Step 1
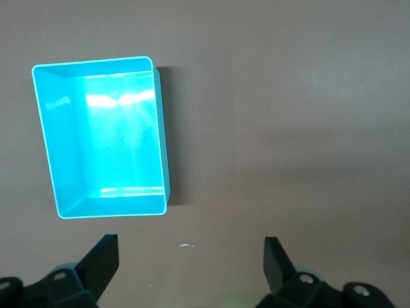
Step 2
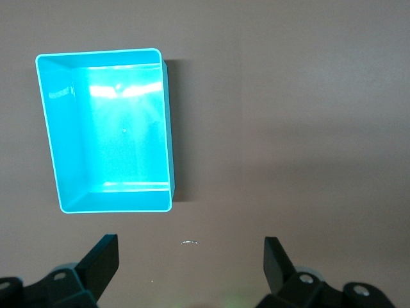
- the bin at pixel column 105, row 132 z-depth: 593 millimetres
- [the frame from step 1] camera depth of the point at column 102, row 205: 591 millimetres
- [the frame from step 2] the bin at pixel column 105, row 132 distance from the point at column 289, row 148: 440 millimetres
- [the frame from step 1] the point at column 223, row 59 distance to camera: 565 millimetres
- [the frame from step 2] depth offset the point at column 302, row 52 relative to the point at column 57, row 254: -120 millimetres
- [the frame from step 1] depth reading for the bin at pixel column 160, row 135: 525 millimetres
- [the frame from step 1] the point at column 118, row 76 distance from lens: 579 millimetres
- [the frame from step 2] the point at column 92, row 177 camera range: 617 millimetres
